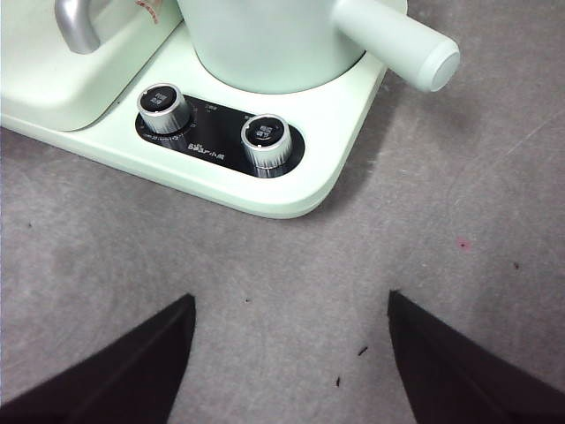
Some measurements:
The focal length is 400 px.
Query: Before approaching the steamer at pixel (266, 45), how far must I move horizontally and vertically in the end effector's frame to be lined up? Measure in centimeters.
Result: The gripper should go 1.6 centimeters to the left and 7.9 centimeters up.
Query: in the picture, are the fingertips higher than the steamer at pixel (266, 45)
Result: No.
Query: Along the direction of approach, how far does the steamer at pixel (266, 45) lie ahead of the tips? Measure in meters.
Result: 0.189 meters more.
